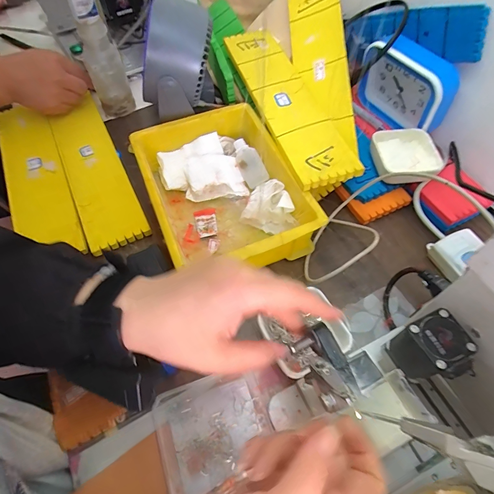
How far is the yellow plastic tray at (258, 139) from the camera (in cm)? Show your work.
Edge pixels: (207, 111), (263, 266)
Actual size ≈ 22.3 cm
Apparent size = √((263 − 207)² + (266 − 111)²) = 165 px
Focal length ≈ 330 px
Distance from the camera = focal length × actual size / apparent size = 330 × 22.3 / 165 = 44.6 cm
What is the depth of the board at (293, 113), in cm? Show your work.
Edge pixels: (242, 33), (338, 185)
Actual size ≈ 26.3 cm
Apparent size = √((338 − 242)² + (185 − 33)²) = 180 px
Distance from the camera = focal length × actual size / apparent size = 330 × 26.3 / 180 = 48.2 cm
